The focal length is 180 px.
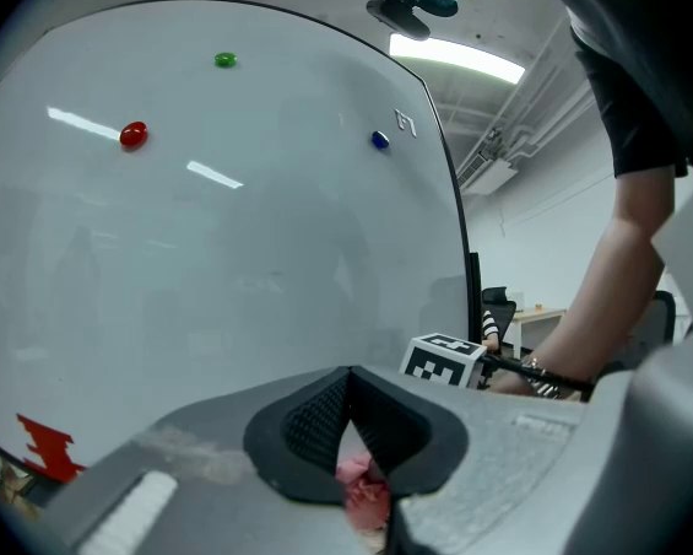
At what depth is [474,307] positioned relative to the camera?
0.32m

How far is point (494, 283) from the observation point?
8.983ft

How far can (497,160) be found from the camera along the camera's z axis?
189.5cm

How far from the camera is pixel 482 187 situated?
2.53 metres

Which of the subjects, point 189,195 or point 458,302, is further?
point 458,302

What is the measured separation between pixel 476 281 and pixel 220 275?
1.354 ft

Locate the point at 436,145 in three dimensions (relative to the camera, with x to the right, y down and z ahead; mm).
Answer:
(201, -292, 336)

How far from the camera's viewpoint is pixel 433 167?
1.031ft

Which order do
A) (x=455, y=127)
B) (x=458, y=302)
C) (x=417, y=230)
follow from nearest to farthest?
(x=417, y=230) → (x=458, y=302) → (x=455, y=127)

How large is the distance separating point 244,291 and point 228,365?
0.07 m

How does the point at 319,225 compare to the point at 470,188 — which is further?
the point at 470,188

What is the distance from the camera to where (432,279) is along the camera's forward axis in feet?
0.89

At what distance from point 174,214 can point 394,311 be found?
0.25 m

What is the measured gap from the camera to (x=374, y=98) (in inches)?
10.08

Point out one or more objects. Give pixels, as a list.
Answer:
- cloth [363, 496]

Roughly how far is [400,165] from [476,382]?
0.31 metres

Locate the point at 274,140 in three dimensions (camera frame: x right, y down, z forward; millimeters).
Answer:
(-79, -150, 166)

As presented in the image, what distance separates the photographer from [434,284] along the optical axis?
0.28 meters
